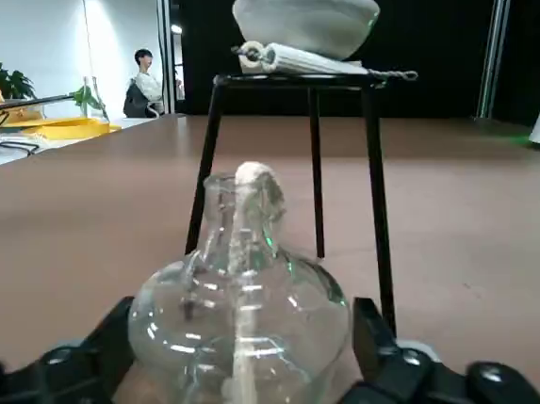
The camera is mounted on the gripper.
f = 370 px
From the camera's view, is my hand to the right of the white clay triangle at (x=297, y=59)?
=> Nope.
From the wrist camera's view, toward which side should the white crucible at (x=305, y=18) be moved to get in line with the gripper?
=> Left.
